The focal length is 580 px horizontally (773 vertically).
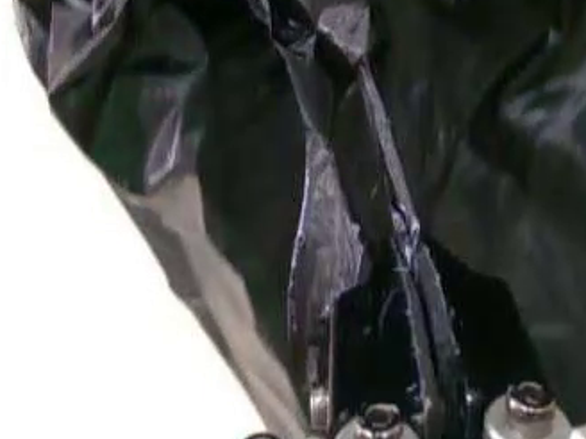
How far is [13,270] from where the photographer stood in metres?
0.33

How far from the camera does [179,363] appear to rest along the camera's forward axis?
0.32m

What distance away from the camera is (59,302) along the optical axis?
32.6 cm

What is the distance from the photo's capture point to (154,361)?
0.32 metres

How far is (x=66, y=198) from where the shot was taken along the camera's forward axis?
0.987ft

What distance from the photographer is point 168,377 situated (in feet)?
1.07

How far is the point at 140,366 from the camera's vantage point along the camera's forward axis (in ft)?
1.07
